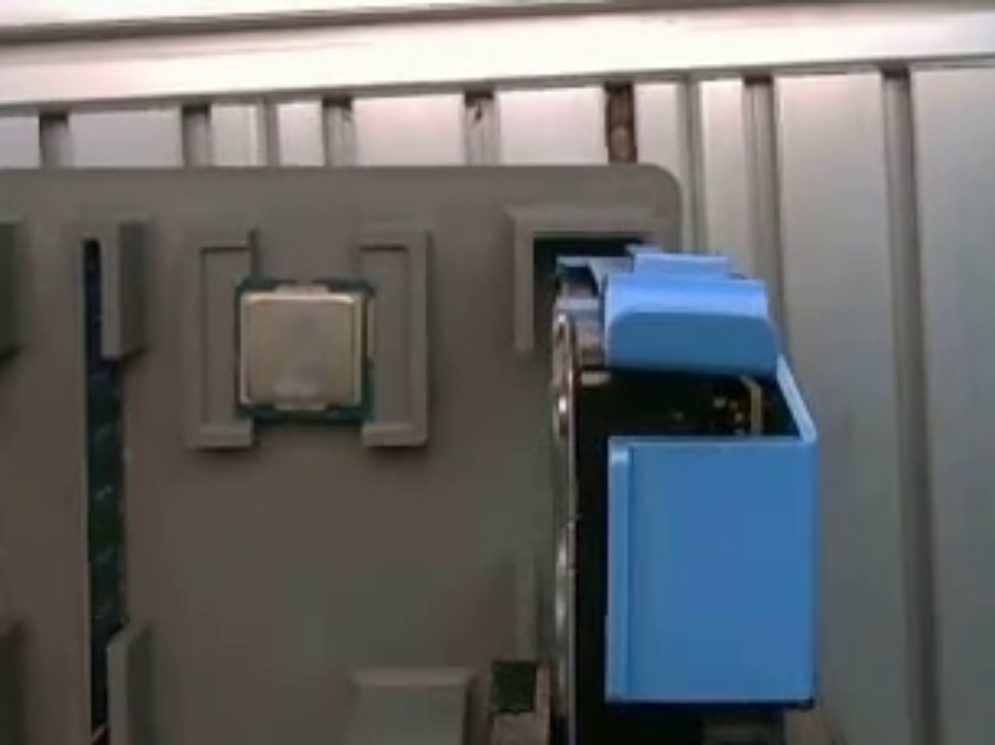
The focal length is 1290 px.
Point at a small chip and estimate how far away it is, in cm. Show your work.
Position in the image: (300, 330)
Edge pixels: (304, 284), (304, 418)
Span in the image = 418 - 284 = 134 px
True span ≈ 3.6 cm
Depth = focal length * true span / span in the image = 1290 * 3.6 / 134 = 34.7 cm
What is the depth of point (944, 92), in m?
0.373
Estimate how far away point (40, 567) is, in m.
0.354
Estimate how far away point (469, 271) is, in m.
0.358
